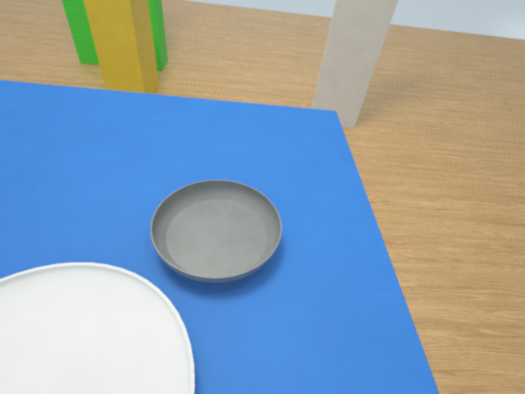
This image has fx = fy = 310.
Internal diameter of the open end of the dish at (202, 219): 115 mm
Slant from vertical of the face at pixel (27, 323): 90 degrees
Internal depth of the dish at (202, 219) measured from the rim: 17 mm
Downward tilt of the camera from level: 43 degrees
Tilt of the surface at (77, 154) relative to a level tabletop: 0 degrees
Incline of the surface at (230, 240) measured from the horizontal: 0 degrees
